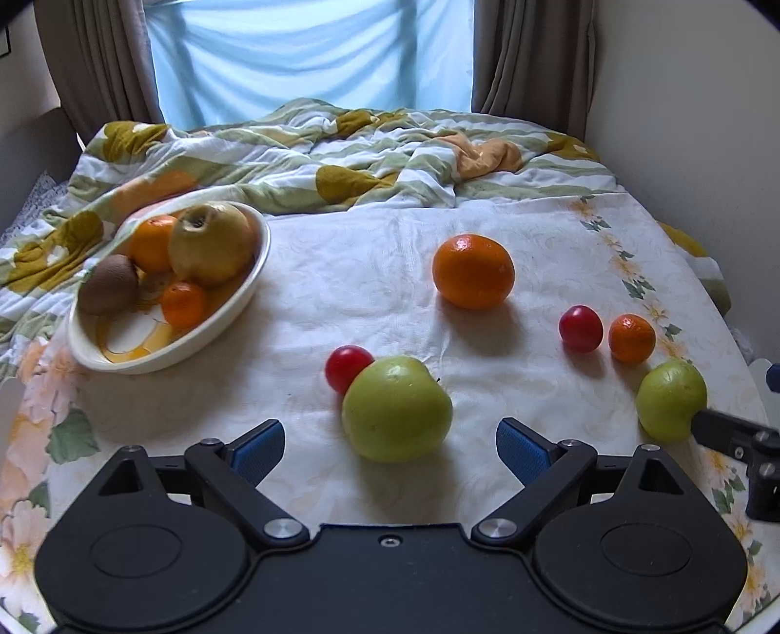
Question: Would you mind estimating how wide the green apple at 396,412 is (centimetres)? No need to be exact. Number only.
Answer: 5

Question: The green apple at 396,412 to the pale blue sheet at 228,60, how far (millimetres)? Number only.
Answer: 1561

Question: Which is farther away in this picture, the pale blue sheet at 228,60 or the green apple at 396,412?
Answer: pale blue sheet

